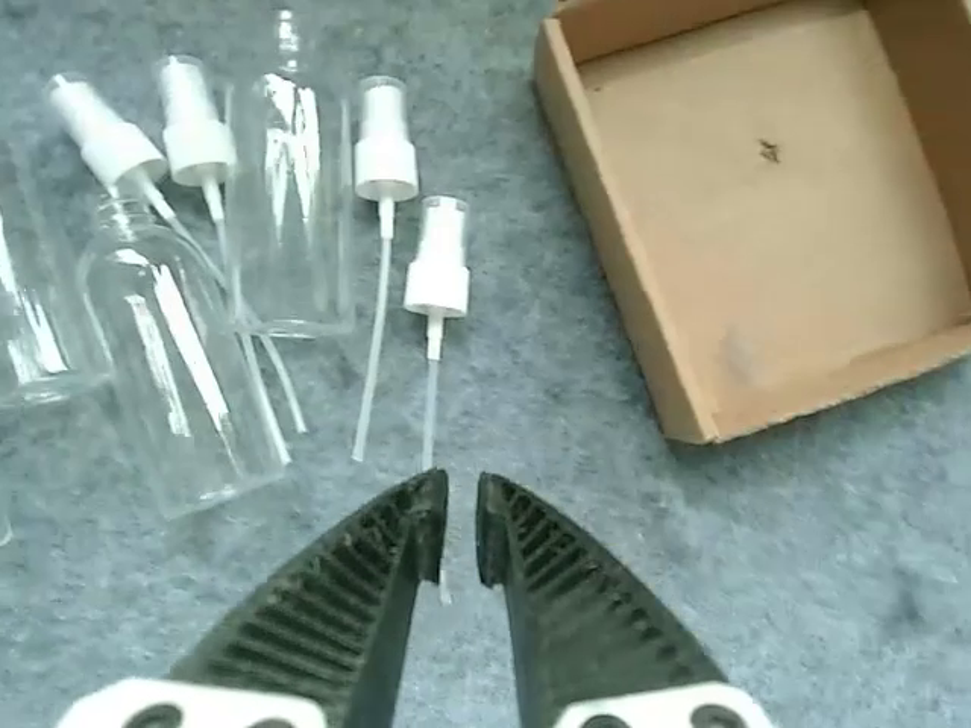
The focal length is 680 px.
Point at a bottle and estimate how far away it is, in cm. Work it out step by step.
Pixel: (201, 428)
Edges: (107, 201), (227, 498)
Size in the image = √((227 - 107)² + (498 - 201)²) = 320 px
Actual size ≈ 11.7 cm
Depth = focal length · actual size / size in the image = 680 · 11.7 / 320 = 24.9 cm
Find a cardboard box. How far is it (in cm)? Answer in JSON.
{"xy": [766, 152], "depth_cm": 27.4}
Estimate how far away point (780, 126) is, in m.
0.276
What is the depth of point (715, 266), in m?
0.269
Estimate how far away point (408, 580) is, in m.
0.109
